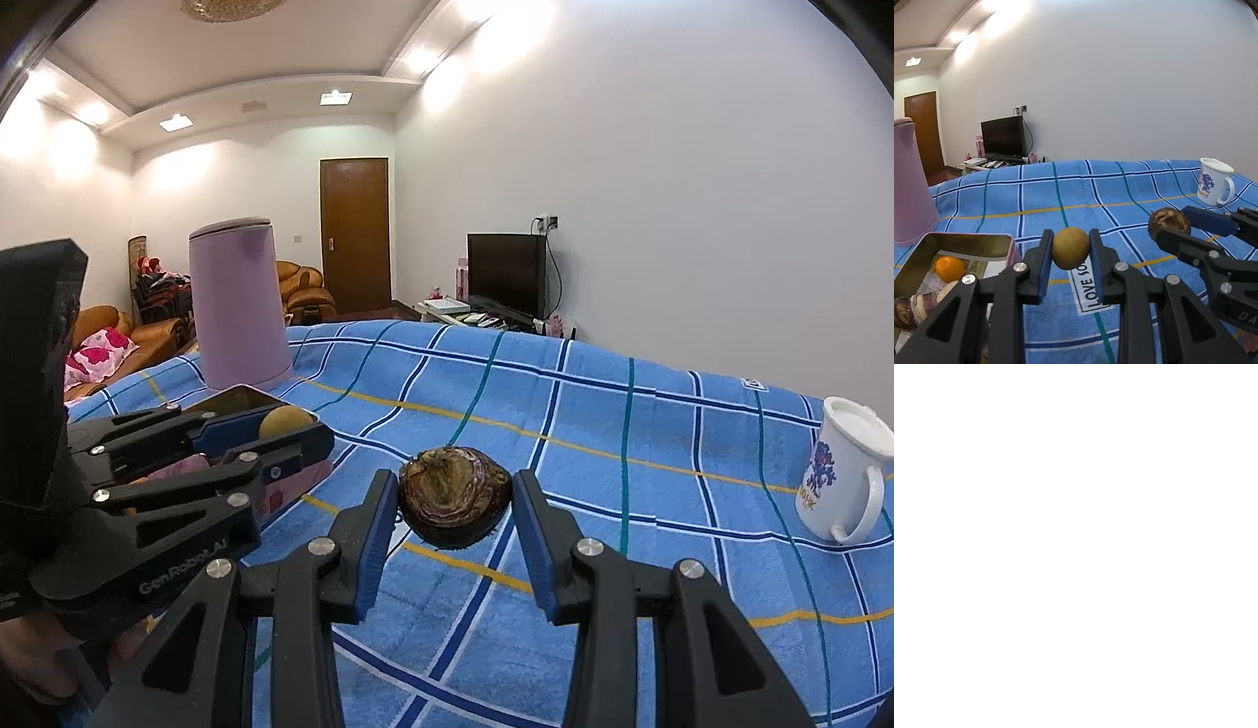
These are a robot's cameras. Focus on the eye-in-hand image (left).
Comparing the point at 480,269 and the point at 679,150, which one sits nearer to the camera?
the point at 679,150

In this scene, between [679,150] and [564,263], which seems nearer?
[679,150]

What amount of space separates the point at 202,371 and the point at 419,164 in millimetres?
3595

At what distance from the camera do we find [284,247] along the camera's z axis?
3.85m

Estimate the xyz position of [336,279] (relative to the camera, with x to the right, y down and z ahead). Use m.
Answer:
(-1.407, -1.096, 4.249)

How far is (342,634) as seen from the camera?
134mm

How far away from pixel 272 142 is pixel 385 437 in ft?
15.31

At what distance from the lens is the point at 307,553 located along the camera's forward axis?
2.67 inches

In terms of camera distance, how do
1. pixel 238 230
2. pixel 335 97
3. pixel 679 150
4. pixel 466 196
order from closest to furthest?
pixel 238 230
pixel 679 150
pixel 466 196
pixel 335 97

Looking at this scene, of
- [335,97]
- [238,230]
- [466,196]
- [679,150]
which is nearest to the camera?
[238,230]

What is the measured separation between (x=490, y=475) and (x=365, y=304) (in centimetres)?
460.6

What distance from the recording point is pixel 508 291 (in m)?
2.00

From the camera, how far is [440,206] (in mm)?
2969

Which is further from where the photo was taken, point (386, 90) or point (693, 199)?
point (386, 90)

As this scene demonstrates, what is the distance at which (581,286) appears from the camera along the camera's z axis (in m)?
1.63

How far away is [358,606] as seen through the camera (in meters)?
0.06

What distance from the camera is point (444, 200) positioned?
2.88 meters

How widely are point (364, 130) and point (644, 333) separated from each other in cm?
426.1

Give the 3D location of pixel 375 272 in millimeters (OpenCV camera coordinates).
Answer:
(-923, -1202, 4446)

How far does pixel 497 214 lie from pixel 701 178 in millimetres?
1442

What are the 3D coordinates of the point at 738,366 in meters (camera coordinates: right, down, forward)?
(1.026, -0.015, 0.928)

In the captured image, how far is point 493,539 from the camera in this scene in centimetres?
19.9

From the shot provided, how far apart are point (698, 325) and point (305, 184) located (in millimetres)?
4312
